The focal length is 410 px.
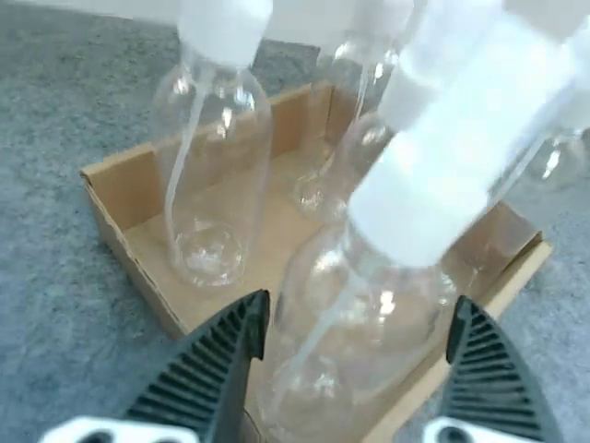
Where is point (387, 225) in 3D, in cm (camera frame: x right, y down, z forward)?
(1.6, 0.1, 8.0)

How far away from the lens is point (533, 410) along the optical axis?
8.0 centimetres

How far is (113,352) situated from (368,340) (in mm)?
121

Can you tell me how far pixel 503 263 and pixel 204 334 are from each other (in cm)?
15.4

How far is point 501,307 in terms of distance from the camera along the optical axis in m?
0.17

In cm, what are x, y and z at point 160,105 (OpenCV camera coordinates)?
(-4.8, -3.8, 13.7)

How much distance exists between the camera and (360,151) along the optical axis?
0.15 meters

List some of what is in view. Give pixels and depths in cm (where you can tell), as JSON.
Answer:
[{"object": "cardboard box", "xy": [121, 197], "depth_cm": 19.1}, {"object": "clear bottle", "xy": [368, 278]}]

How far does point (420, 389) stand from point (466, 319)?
0.175 feet

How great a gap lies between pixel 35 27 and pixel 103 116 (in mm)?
119

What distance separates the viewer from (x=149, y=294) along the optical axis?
16.9cm

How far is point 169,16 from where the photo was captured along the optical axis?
336 mm

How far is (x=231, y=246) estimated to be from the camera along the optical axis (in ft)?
0.58

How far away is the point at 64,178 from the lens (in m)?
0.22

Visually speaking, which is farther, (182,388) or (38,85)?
(38,85)

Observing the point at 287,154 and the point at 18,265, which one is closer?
the point at 18,265

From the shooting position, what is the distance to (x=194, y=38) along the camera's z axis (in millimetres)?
118

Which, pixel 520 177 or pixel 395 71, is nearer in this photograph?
pixel 395 71
